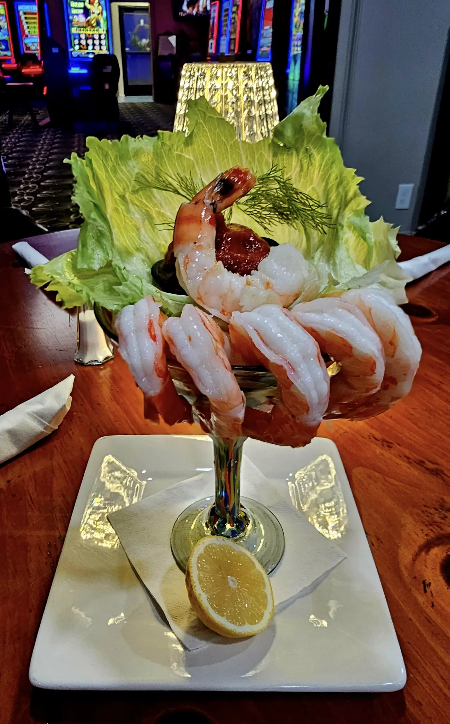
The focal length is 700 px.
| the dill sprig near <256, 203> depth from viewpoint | 441 millimeters |
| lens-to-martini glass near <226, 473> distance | 426 millimeters |
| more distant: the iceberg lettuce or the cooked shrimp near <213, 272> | the iceberg lettuce |
